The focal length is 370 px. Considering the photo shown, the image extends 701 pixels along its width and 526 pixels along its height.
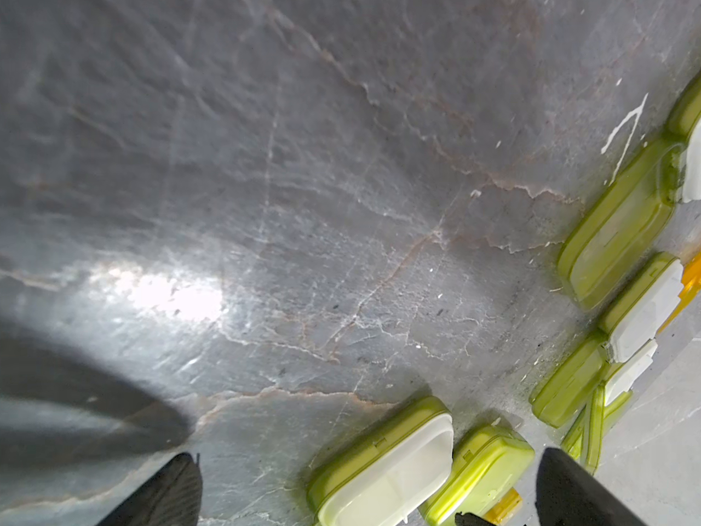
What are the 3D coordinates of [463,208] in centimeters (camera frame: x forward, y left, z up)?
(11.0, -3.4, 1.6)

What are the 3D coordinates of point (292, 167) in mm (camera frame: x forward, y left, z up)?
(76, 12, 18)

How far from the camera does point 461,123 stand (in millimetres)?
94

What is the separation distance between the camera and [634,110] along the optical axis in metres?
0.135

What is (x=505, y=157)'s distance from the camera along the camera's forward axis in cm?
10.9

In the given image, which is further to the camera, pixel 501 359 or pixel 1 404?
pixel 501 359

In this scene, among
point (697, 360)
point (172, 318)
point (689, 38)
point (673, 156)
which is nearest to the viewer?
point (172, 318)

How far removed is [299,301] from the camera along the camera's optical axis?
0.308 feet

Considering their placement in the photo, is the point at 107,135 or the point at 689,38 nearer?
the point at 107,135

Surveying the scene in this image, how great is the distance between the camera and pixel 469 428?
8.58 inches

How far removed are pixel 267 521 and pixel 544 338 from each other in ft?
0.554

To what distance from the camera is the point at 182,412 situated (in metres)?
0.093

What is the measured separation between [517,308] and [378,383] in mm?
78

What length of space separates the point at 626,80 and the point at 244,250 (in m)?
0.137

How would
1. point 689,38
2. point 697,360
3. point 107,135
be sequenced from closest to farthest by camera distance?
point 107,135 < point 689,38 < point 697,360

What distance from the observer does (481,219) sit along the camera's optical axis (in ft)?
0.388

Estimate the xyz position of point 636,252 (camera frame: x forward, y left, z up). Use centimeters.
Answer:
(18.8, -15.2, 0.5)

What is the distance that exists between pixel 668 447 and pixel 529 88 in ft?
2.863

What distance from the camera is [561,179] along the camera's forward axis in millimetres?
132

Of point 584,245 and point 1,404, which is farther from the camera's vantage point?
point 584,245

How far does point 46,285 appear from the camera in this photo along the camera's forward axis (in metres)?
0.065

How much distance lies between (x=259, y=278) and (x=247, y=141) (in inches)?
1.13
